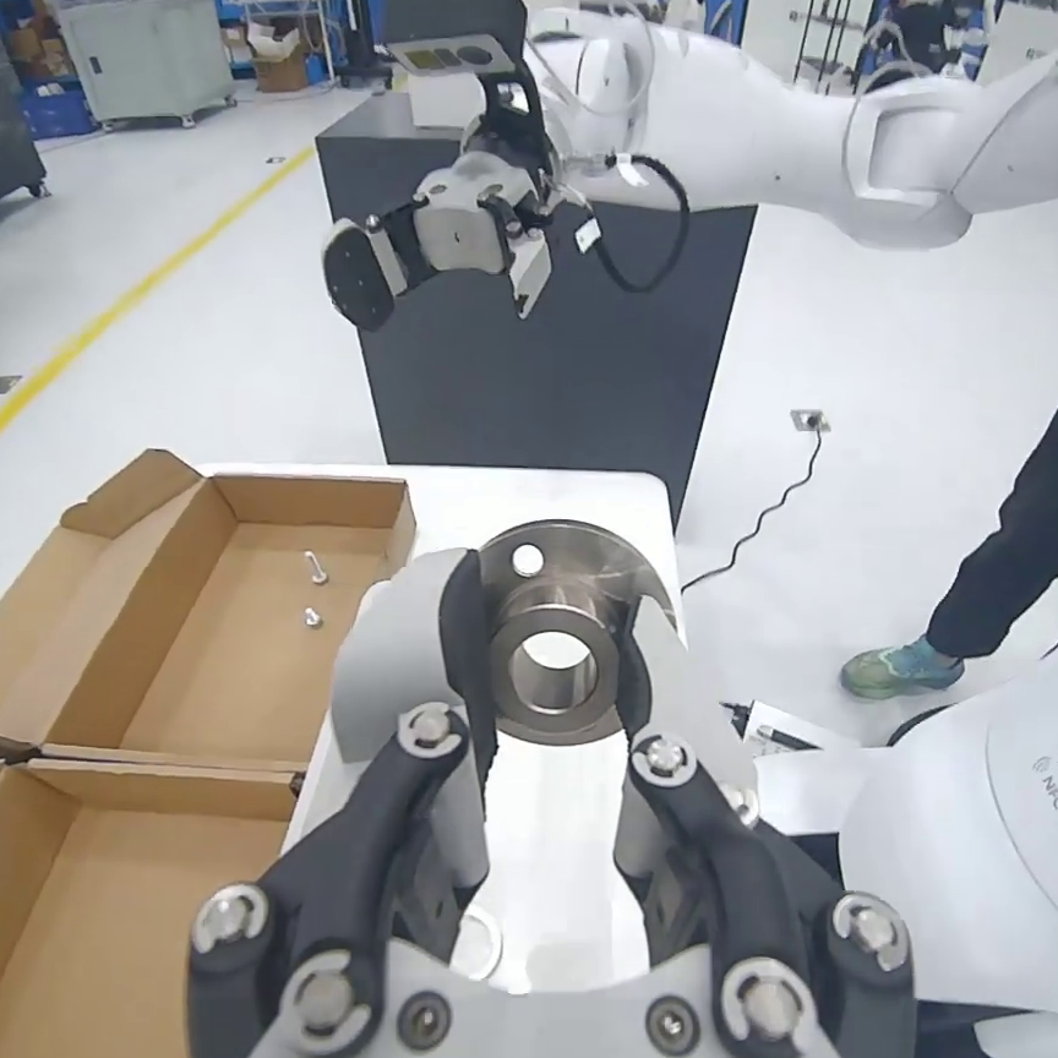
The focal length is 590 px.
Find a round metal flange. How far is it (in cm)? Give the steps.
Position in the image: (552, 577)
Edges: (570, 521), (590, 741)
Size in pixels = sqrt((590 - 570)**2 + (741 - 521)**2) = 221 px
True size ~ 5.0 cm
Distance = focal length * true size / size in pixels = 590 * 5.0 / 221 = 13.3 cm
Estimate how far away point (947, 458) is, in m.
1.954
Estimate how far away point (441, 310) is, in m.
1.125
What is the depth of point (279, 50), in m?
4.802
